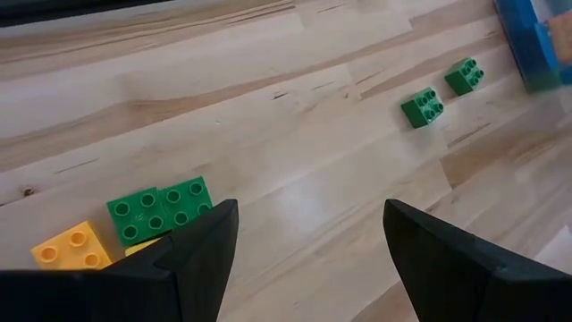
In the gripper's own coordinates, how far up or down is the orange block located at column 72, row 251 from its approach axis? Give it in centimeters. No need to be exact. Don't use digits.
Six centimetres down
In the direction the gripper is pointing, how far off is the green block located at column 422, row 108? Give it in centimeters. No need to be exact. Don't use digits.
Twenty-two centimetres
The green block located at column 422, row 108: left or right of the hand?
Right
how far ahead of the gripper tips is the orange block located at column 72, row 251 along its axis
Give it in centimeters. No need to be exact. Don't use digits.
Five centimetres
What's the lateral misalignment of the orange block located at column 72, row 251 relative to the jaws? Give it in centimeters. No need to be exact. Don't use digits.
Fourteen centimetres left
